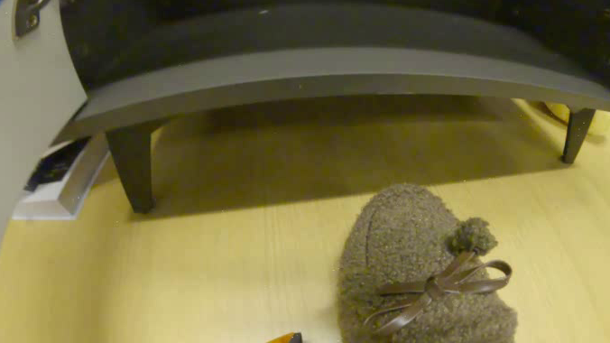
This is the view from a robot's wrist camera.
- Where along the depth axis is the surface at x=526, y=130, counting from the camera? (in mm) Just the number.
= 257
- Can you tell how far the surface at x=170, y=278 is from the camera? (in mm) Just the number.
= 165
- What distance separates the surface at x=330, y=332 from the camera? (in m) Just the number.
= 0.138
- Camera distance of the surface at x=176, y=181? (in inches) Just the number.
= 8.8
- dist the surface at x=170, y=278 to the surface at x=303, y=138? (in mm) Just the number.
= 168
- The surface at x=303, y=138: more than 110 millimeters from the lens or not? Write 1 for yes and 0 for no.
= 1
